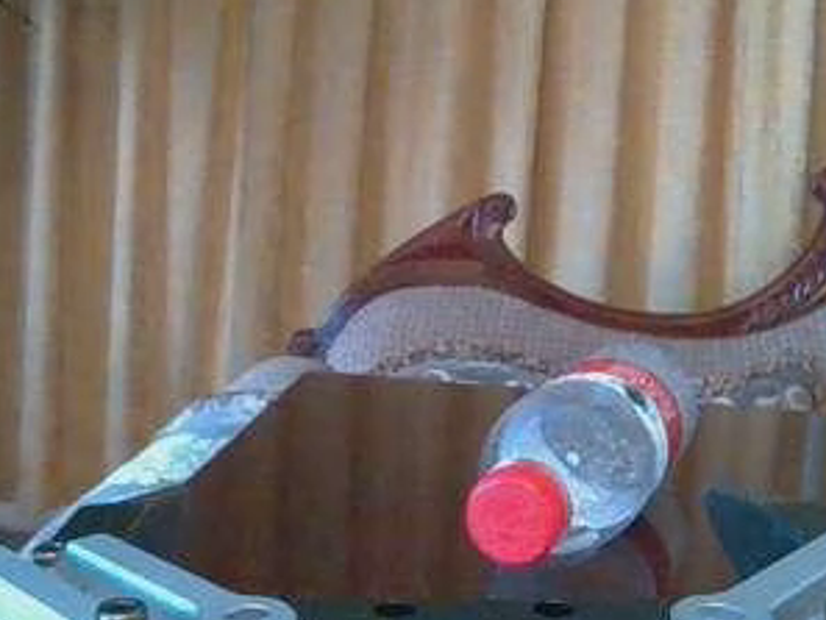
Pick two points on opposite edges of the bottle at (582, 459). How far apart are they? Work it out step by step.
Actual size ≈ 6.3 cm
Opposite edges: (520, 397), (636, 513)
Size in pixels = √((636 − 520)² + (513 − 397)²) = 164 px
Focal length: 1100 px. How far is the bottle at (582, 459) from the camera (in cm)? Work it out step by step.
Distance = focal length × actual size ÷ size in pixels = 1100 × 6.3 ÷ 164 = 42.3 cm
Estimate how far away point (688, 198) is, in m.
2.35
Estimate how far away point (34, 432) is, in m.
2.53
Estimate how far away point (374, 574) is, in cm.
38.9
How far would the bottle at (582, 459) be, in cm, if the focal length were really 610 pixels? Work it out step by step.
Distance = focal length × actual size ÷ size in pixels = 610 × 6.3 ÷ 164 = 23.4 cm
